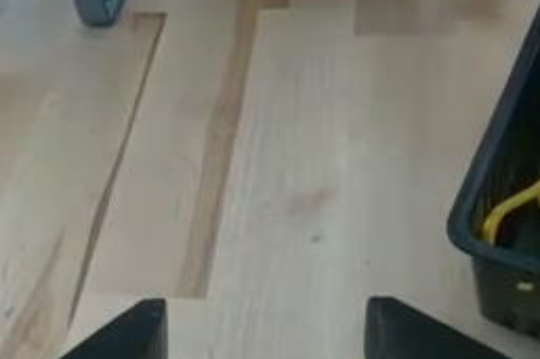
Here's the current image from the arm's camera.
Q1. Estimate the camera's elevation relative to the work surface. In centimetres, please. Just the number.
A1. 19.5

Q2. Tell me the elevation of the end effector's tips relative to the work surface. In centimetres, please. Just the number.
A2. 9.7

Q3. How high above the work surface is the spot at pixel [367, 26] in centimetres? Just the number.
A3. 0.0

